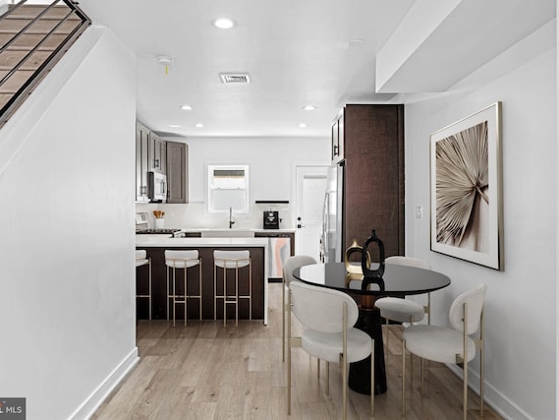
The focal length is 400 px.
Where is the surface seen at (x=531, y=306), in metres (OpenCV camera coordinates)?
(1.40, 0.53, 2.25)

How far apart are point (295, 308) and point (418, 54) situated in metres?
1.73

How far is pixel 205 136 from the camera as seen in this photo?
6.92 metres

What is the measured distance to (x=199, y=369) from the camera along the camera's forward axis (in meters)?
3.13

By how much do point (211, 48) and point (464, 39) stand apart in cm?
180

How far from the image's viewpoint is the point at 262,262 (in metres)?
4.49

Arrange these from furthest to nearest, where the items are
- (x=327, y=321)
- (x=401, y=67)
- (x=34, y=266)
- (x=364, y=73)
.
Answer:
(x=364, y=73), (x=401, y=67), (x=327, y=321), (x=34, y=266)

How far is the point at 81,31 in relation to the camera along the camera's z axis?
2.61m

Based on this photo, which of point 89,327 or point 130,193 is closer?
point 89,327

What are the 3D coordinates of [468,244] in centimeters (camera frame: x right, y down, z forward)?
(135, 25, 289)

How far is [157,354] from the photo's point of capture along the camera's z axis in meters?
3.42

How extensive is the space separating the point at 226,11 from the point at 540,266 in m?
2.36

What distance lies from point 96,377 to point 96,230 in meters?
0.93

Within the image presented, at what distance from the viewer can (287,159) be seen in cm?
709

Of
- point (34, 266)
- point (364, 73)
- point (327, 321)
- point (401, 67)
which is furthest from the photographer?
point (364, 73)

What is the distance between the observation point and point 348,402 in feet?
8.60

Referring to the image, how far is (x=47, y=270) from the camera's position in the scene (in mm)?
1971

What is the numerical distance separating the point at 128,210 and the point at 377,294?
195 cm

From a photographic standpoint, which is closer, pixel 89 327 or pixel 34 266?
pixel 34 266

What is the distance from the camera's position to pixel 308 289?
89.7 inches

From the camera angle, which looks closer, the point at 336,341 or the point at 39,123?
the point at 39,123

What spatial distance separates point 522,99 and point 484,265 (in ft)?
3.46

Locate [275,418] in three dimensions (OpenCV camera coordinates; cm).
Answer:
(-2, 125, 240)
